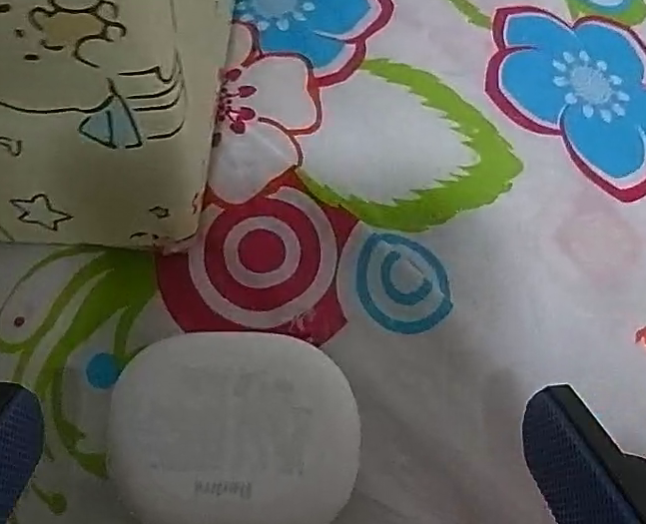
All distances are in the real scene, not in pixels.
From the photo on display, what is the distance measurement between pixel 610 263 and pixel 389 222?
65mm

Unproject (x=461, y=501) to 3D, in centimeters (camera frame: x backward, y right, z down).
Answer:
(-13.1, 3.2, 5.5)

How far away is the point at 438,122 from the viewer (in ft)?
0.58

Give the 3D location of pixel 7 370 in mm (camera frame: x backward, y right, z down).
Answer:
(-135, -77, 28)

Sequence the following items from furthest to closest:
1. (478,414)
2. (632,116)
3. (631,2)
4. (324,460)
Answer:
(631,2) → (632,116) → (478,414) → (324,460)

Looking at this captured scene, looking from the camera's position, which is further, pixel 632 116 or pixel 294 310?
pixel 632 116

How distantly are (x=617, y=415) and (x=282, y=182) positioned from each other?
10.9 cm

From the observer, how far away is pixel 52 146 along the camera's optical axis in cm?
10.7

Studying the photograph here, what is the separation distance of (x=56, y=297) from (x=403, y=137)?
106 millimetres

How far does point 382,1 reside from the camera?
201 mm

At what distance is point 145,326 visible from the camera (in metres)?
0.14

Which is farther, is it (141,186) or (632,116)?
(632,116)

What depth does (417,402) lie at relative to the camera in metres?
0.14

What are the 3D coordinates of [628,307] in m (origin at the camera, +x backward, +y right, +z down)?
(-0.155, 0.084, 0.014)

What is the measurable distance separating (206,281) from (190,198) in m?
0.03

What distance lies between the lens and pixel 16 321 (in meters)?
0.14

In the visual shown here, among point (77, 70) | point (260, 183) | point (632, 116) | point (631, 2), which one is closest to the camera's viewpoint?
point (77, 70)

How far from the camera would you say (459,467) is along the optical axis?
134mm

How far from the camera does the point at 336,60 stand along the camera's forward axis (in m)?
0.19

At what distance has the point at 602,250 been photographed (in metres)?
0.16
